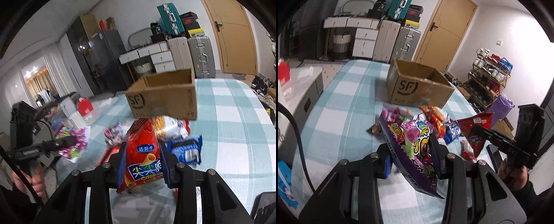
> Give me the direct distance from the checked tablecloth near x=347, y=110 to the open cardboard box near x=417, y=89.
About 9.9 in apart.
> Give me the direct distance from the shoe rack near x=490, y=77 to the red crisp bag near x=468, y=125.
About 71.3 in apart.
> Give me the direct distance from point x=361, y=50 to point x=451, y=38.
About 81.7 in apart.
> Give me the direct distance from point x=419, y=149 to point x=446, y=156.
About 1.3 in apart.
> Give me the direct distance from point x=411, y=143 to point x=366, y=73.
About 19.8 in apart.
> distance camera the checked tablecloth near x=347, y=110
I'd say 11.7 in.
